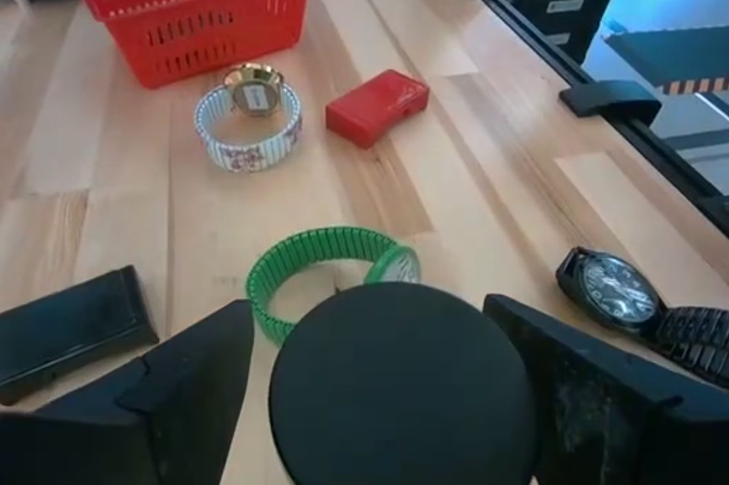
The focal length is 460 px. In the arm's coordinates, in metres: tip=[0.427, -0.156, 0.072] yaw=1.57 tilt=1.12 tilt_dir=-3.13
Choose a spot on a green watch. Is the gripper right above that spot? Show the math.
Green watch: pixel (325, 267)
Going straight down, the gripper lands at: (364, 439)
Gap right in the image ≈ -0.015 m
Gap up in the image ≈ 0.079 m
Image right, in the arm's axes = (cos(yaw), sin(yaw)) = (cos(1.57), sin(1.57)) = (0.001, 1.000)
Image up, in the arm's axes = (-sin(yaw), cos(yaw)) = (-1.000, 0.001)
Move = gap right · image right + gap up · image up = -0.015 · (0.001, 1.000) + 0.079 · (-1.000, 0.001) = (-0.079, -0.015) m
Goal = tip + move = (0.427, -0.156) + (-0.079, -0.015) = (0.348, -0.171) m
Length of the move = √((-0.079)² + (-0.015)²) = 0.080 m
Lined up (within 0.02 m)? 0.080 ≥ 0.02, so no
